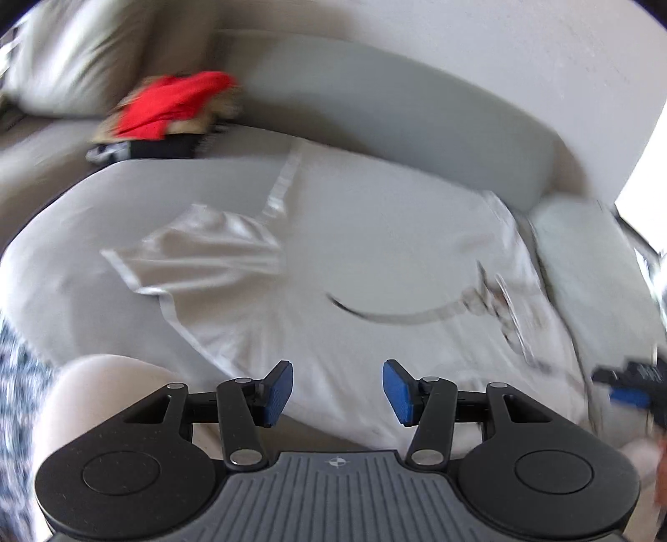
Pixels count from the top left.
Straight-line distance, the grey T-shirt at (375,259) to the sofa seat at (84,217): 37.4 cm.
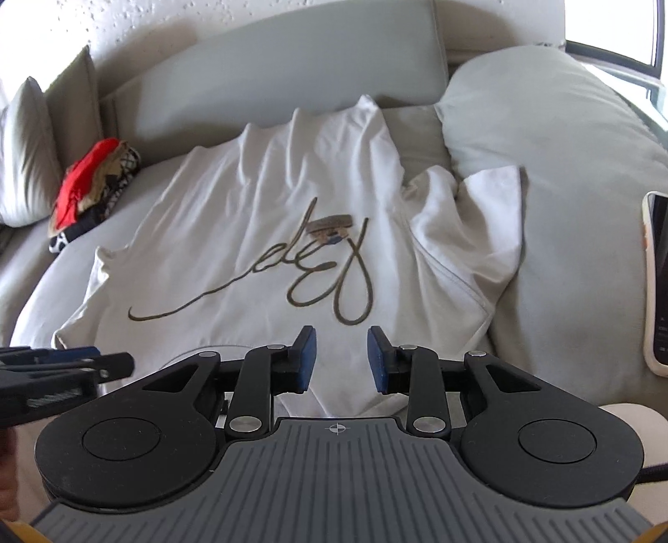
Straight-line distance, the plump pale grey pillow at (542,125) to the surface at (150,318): 43.3 cm.
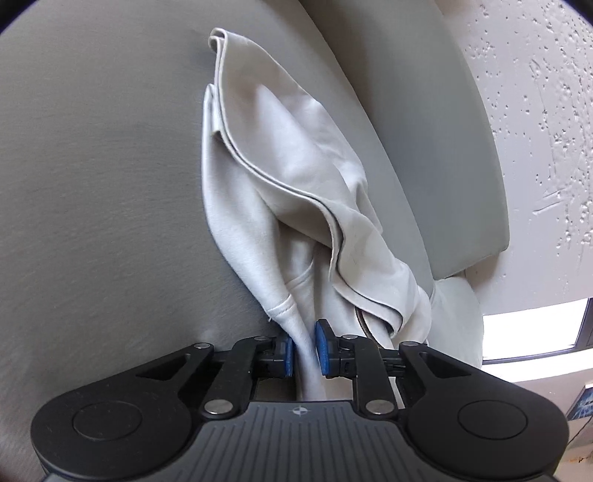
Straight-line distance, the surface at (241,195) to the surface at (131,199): 5.2 cm.
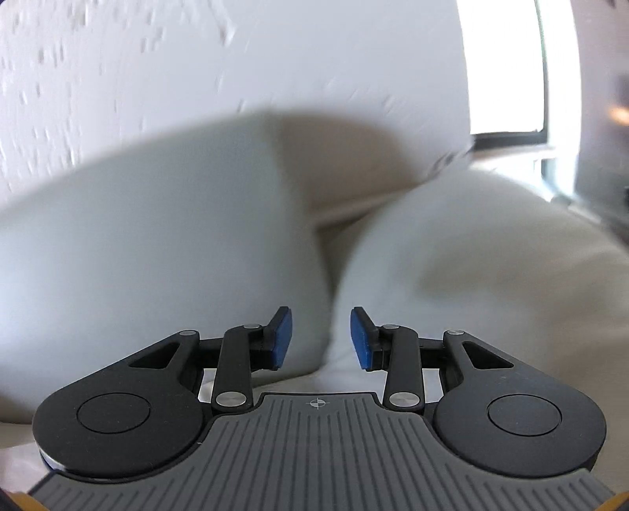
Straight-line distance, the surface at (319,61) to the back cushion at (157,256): 26.4 cm.
